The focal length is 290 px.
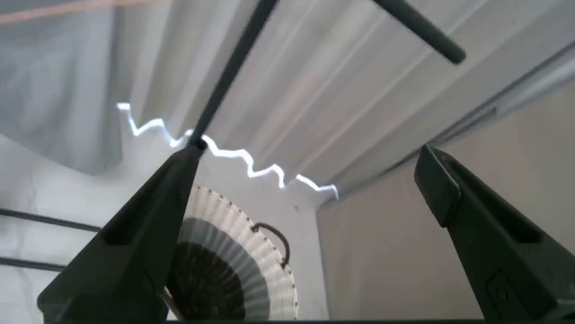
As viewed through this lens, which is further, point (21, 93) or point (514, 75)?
point (514, 75)

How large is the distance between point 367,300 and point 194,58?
1198mm

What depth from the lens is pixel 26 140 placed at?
56.4 centimetres

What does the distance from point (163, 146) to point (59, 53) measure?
35.06 inches

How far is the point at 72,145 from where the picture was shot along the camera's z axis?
0.647m

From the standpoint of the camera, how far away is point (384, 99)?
1.175 metres

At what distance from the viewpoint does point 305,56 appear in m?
1.053

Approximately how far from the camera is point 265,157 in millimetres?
1511

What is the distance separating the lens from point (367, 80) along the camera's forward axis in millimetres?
1105

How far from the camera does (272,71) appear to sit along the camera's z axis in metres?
1.106

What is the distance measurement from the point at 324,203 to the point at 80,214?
118.7 centimetres

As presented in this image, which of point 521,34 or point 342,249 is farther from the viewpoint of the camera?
point 342,249

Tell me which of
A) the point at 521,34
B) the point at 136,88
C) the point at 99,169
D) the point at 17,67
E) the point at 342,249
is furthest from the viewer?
the point at 342,249

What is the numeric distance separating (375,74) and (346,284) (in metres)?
0.945

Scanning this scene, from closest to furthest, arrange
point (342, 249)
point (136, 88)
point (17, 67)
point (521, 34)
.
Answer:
1. point (17, 67)
2. point (521, 34)
3. point (136, 88)
4. point (342, 249)

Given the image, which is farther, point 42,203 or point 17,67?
point 42,203

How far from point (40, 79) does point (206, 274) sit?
2.735 feet

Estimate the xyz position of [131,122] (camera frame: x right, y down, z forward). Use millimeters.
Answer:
(-699, -173, 1307)

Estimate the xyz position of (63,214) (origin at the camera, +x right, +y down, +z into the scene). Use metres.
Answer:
(-0.765, 0.184, 0.982)

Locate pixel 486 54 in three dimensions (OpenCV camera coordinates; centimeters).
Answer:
(71.1, -37.7, 101.4)

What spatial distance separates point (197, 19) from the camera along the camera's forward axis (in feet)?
3.079

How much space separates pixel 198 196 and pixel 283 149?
0.676 m

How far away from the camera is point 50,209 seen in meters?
0.972
